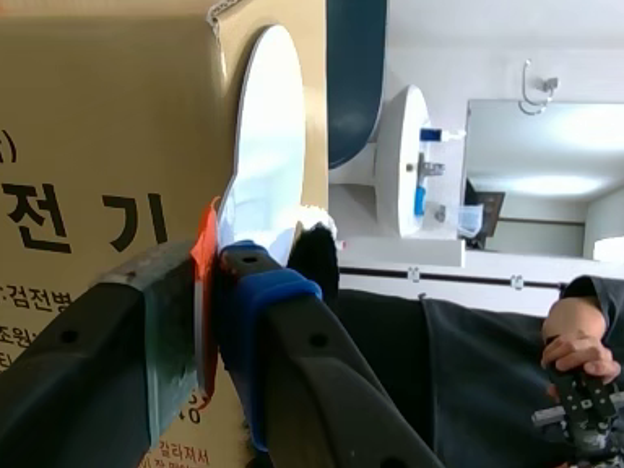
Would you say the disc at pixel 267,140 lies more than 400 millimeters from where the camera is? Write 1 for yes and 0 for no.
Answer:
0
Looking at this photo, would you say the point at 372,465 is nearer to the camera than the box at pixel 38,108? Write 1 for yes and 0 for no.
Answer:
1
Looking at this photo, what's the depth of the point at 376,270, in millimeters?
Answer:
2170 millimeters
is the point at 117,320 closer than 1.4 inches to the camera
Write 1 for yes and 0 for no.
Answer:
0
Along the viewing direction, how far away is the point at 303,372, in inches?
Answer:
3.0 inches
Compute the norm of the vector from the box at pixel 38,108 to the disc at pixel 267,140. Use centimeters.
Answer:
5.3 centimeters
